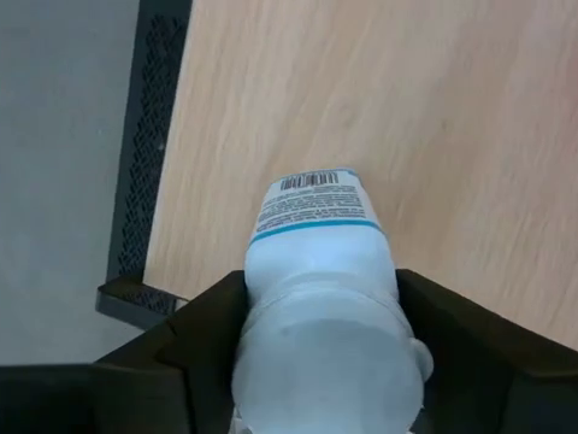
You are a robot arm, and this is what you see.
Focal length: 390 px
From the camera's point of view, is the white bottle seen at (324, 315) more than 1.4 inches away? yes
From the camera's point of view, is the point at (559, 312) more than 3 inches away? yes
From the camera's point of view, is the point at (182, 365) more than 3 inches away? no
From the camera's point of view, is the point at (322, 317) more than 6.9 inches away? no
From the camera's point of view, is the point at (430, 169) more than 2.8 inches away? yes
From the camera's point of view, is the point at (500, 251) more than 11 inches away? no
